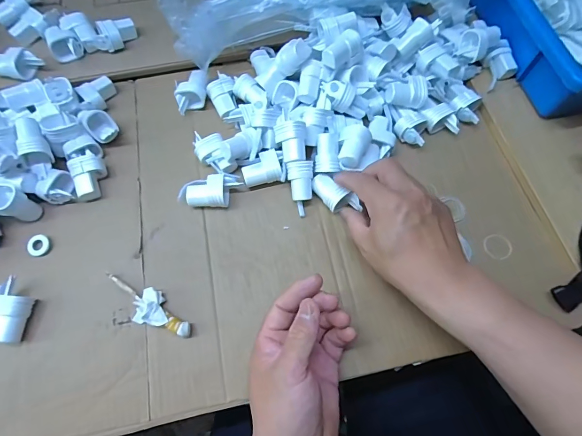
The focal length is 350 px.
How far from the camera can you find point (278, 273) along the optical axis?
15.07 inches

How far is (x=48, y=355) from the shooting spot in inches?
13.53

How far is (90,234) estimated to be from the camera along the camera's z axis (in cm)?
38.4

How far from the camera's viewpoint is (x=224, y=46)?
428 millimetres

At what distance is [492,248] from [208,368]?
33.1 centimetres

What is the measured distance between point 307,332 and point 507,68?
0.424m

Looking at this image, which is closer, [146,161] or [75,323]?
[75,323]

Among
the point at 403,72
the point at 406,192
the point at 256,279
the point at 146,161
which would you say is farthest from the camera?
the point at 403,72

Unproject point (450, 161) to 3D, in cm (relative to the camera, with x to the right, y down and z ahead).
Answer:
(19.7, -7.0, 44.2)

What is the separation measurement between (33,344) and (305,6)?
473 mm

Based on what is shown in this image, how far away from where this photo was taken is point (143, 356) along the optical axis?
345 mm

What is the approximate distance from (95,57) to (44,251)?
26.2 cm

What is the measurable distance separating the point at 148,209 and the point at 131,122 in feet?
0.409

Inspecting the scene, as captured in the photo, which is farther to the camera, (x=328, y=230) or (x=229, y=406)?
(x=328, y=230)

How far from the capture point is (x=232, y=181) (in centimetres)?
39.4

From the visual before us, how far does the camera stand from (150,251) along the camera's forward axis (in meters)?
0.386

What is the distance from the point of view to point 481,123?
1.502 feet

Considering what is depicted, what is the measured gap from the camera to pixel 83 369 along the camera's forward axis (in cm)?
34.2

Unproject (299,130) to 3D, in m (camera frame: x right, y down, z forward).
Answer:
(0.009, -0.096, 0.387)

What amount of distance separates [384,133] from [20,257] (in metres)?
0.432

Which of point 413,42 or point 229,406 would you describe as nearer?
point 229,406

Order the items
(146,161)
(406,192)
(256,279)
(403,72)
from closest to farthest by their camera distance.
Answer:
(406,192), (256,279), (146,161), (403,72)

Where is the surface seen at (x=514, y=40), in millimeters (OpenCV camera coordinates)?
(283, -225, 456)
